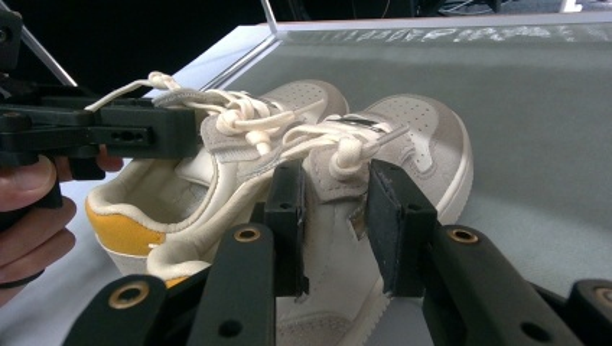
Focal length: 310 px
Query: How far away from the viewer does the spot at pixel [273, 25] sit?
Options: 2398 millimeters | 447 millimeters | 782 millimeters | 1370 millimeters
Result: 447 millimeters
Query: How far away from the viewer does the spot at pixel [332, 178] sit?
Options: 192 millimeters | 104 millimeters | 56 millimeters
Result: 104 millimeters
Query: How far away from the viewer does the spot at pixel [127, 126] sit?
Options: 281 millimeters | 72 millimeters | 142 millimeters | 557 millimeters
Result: 142 millimeters
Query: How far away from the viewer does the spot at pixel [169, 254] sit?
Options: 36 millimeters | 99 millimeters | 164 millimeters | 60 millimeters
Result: 99 millimeters
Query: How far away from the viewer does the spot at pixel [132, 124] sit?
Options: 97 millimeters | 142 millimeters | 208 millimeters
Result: 142 millimeters
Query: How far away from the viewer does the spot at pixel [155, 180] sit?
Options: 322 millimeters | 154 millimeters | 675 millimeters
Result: 154 millimeters
